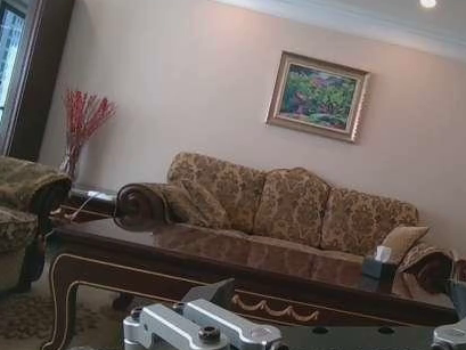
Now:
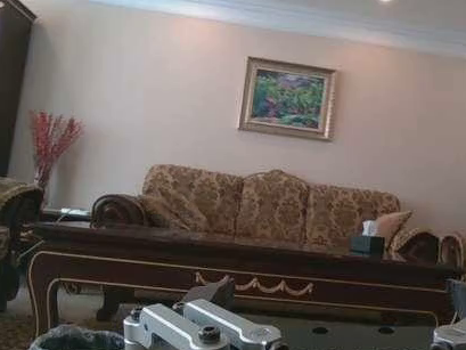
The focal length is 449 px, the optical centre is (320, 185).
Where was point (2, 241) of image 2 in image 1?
[30, 229]
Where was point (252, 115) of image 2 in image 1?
[281, 110]
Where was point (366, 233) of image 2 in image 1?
[378, 258]
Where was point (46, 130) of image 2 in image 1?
[80, 108]
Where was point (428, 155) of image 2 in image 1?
[454, 167]
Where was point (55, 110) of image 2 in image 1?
[90, 88]
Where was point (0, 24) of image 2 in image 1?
[44, 1]
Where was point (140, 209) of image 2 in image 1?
[163, 200]
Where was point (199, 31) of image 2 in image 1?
[237, 20]
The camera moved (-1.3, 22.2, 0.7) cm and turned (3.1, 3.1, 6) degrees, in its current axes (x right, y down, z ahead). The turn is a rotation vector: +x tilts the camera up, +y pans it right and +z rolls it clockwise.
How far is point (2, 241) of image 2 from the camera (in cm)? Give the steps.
Match in image 1: (30, 229)
Lens distortion: small
Corrected for the turn = (30, 229) rotated by (-3.1, -3.1, -6) degrees = (-1, 289)
Disparity in y = 289 - 241 = 48 px
Pixels from centre = 289 - 185 = 104 px
Depth = (focal length * move down - pixels from centre * move ahead) / disparity = (449 * 22.2 - 104 * 0.7) / 48 = (9967.8 - 72.8) / 48 = 9895 / 48 = 206.1 cm
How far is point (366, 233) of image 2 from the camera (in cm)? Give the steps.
Match in image 1: (378, 258)
Lens distortion: small
Corrected for the turn = (378, 258) rotated by (-3.1, -3.1, -6) degrees = (363, 277)
Disparity in y = 277 - 233 = 44 px
Pixels from centre = 277 - 185 = 92 px
Depth = (focal length * move down - pixels from centre * move ahead) / disparity = (449 * 22.2 - 92 * 0.7) / 44 = (9967.8 - 64.4) / 44 = 9903.4 / 44 = 225.1 cm
